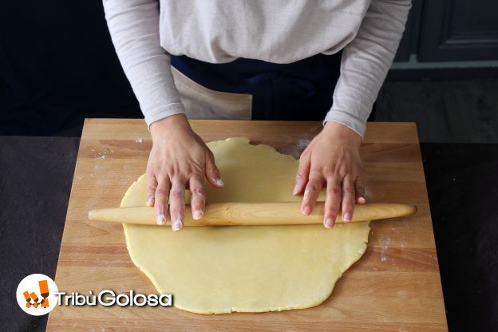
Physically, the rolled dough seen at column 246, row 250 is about 35 cm in length.
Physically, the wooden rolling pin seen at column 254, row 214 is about 47 cm in length.
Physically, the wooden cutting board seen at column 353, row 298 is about 54 cm in length.
